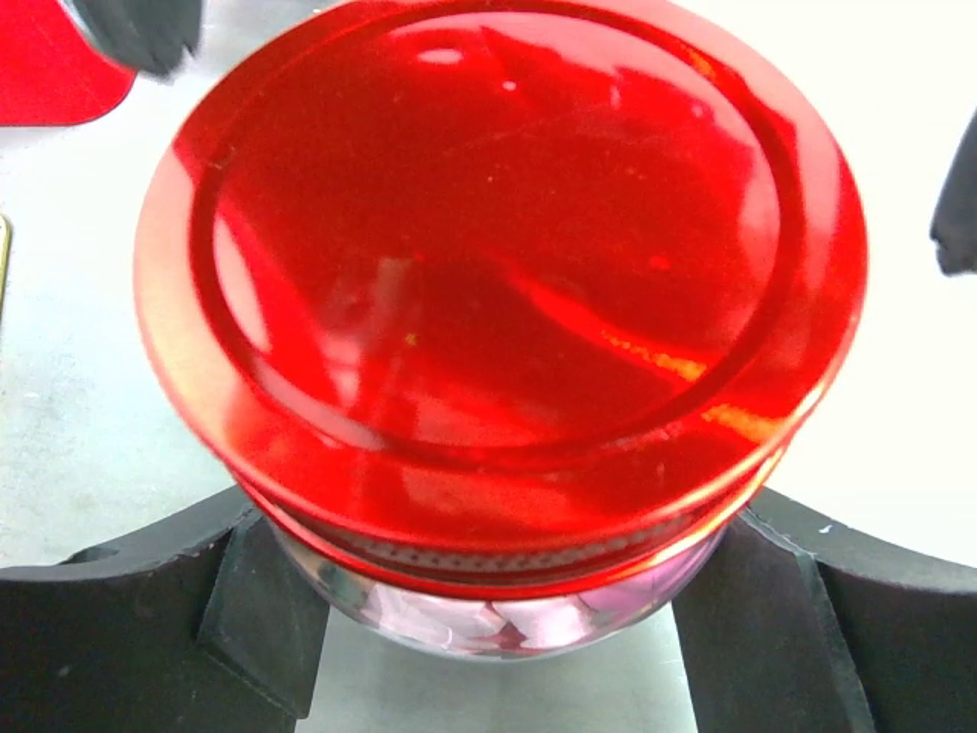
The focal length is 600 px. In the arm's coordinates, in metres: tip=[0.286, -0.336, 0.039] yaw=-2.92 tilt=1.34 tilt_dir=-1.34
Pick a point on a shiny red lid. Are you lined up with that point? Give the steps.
Shiny red lid: pixel (503, 260)
Going straight down, the gripper lands at: (500, 444)
Error right in the picture ≈ 0.007 m
Error up in the picture ≈ -0.017 m, ignoring height (the point only appears above the landing spot because of the viewpoint)
Picture right, in the arm's axes = (cos(yaw), sin(yaw)) = (cos(-2.92), sin(-2.92)) = (-0.976, -0.220)
Picture up, in the arm's axes = (-sin(yaw), cos(yaw)) = (0.220, -0.976)
Move = error right × picture right + error up × picture up = 0.007 × (-0.976, -0.220) + (-0.017) × (0.220, -0.976) = (-0.011, 0.015) m
New position = tip + move = (0.286, -0.336) + (-0.011, 0.015) = (0.275, -0.321) m
Distance to move = √((-0.011)² + 0.015²) = 0.019 m
Lined up (within 0.02 m)? 0.019 < 0.02, so yes
